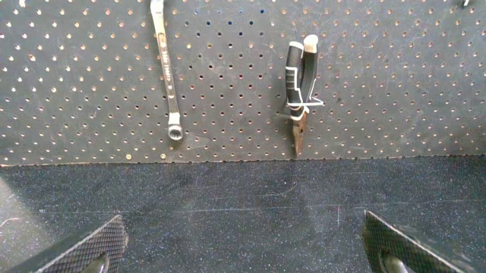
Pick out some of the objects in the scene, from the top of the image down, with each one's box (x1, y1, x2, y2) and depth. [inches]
black pegboard: [0, 0, 486, 165]; 12.6 in
silver combination wrench: [150, 0, 183, 140]; 13.5 in

